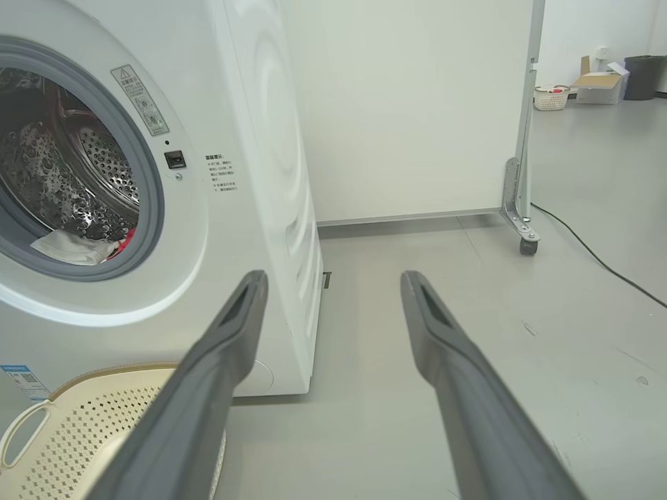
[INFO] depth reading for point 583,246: 928 millimeters.
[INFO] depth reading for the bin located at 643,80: 2295 millimeters.
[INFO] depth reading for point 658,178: 1256 millimeters.
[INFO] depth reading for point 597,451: 459 millimeters.
